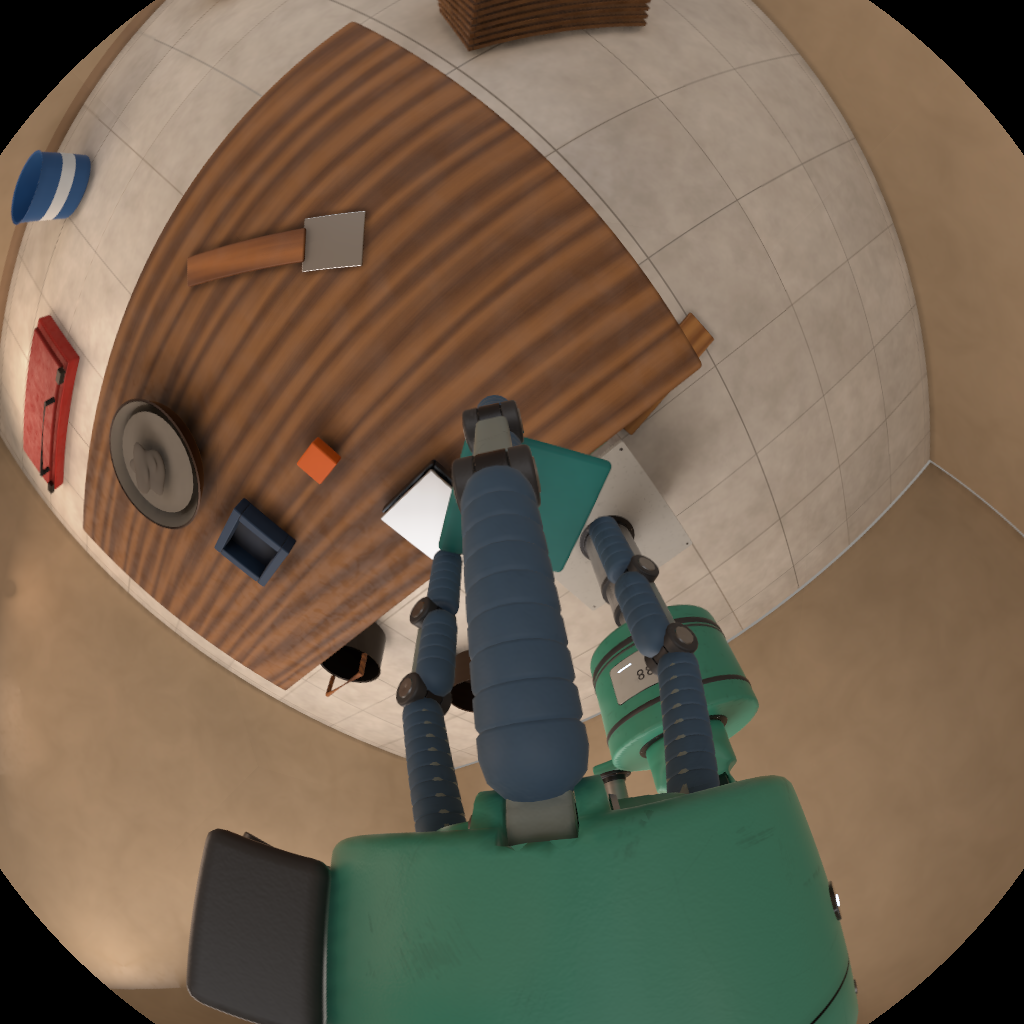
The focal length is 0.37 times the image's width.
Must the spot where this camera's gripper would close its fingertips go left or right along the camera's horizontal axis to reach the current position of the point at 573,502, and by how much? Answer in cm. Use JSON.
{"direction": "right", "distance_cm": 2.7}

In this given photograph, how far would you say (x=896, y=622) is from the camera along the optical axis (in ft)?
4.478

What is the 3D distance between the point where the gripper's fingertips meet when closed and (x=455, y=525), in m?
0.031

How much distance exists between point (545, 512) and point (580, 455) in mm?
33

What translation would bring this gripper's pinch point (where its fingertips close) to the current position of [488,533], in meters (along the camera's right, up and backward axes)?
(-0.007, -0.001, 0.112)

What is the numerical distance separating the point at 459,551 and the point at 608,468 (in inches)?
3.36

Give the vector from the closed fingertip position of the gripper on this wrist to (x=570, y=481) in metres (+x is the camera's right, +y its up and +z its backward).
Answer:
(0.025, 0.017, 0.001)

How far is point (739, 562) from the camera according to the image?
1834 millimetres

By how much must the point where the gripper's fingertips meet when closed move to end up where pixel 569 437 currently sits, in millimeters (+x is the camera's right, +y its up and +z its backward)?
(83, 113, -372)

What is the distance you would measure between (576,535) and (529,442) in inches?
2.26

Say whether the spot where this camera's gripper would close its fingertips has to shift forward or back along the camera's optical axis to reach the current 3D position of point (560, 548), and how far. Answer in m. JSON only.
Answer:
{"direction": "forward", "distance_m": 0.020}

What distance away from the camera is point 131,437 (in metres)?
0.420

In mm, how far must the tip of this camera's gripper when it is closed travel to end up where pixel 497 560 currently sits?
116

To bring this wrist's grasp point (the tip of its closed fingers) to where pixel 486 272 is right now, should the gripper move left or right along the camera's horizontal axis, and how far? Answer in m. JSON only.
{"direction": "left", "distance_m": 0.036}

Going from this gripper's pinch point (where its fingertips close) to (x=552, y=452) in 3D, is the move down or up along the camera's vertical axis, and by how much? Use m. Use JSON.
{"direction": "up", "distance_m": 0.029}

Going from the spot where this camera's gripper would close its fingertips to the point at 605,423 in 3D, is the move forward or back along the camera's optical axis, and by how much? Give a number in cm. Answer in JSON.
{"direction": "forward", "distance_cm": 36.3}

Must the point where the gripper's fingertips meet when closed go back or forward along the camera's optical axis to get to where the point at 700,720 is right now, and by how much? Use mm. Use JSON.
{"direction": "back", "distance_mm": 83}

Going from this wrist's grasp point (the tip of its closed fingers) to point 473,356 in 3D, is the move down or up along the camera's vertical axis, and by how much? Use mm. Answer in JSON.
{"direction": "up", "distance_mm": 212}

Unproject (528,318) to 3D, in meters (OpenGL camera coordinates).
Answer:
(0.022, 0.256, -0.453)

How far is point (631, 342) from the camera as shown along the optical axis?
0.475 metres
